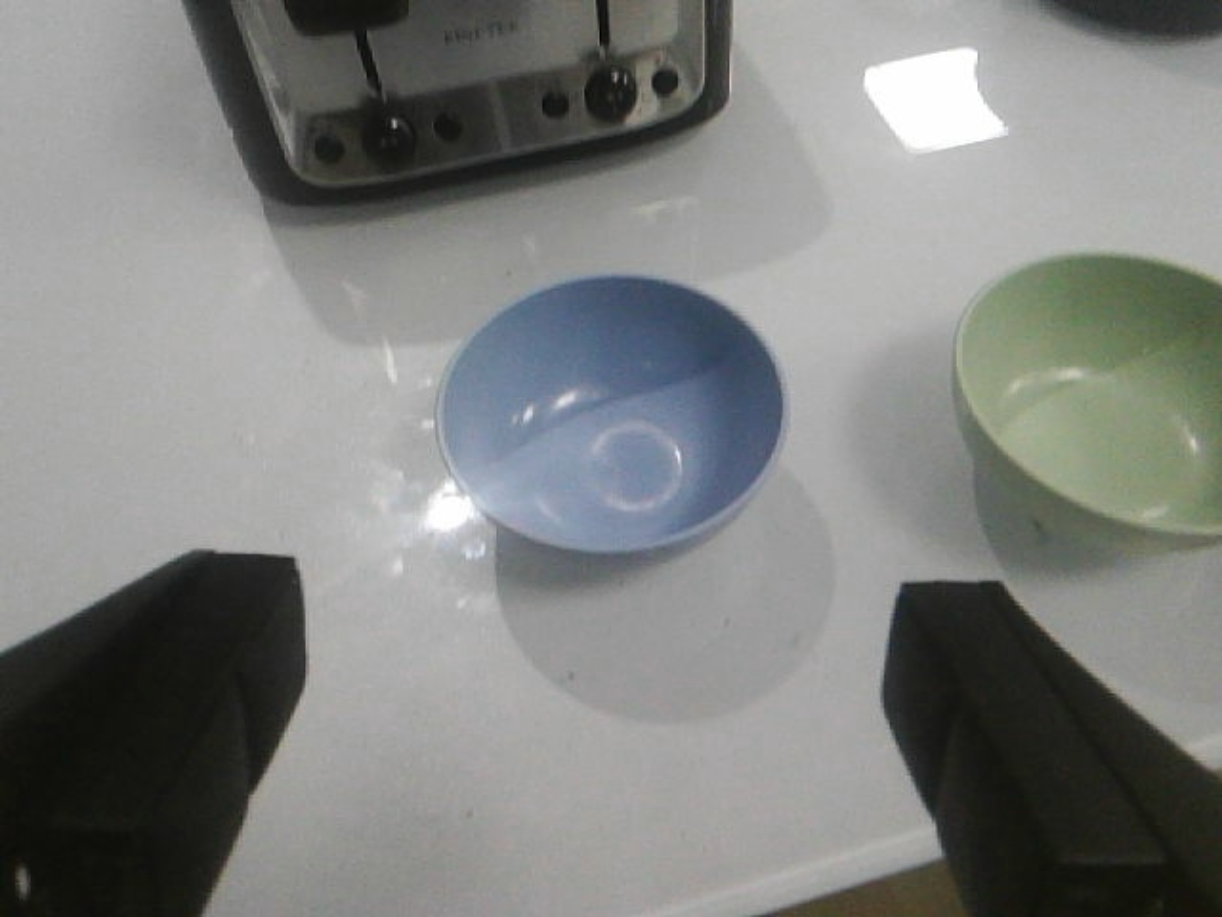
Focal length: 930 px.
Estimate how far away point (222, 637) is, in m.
0.091
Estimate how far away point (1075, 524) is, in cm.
32.9
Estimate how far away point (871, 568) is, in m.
0.373
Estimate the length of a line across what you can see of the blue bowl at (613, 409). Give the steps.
Actual span ≈ 13.2 cm
Edge pixels: (438, 414), (783, 414)
Span in the image = 783 - 438 = 345 px
